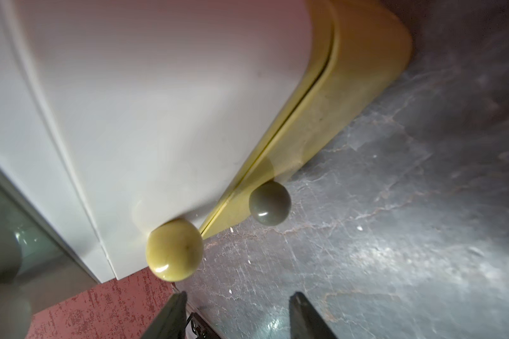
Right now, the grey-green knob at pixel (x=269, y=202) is 6 centimeters from the gripper tips.
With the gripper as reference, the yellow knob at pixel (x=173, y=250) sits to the left.
